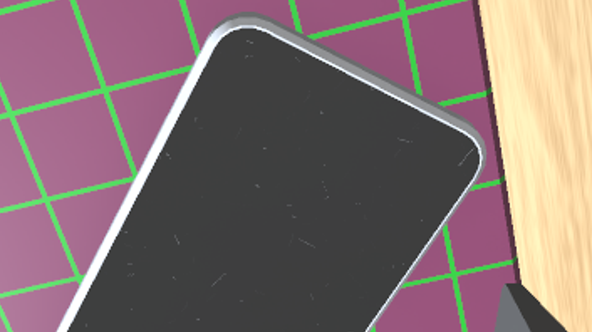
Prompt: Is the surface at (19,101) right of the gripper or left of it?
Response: Left.

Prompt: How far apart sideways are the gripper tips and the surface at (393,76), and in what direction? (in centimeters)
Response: Right 4.1 cm.

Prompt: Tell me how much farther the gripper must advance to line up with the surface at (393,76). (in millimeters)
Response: Around 75 mm.

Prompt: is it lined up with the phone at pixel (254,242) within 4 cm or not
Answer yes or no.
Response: Yes.

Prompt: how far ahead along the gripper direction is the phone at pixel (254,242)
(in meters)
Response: Around 0.064 m.

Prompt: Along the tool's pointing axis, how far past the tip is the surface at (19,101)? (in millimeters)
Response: Around 74 mm.

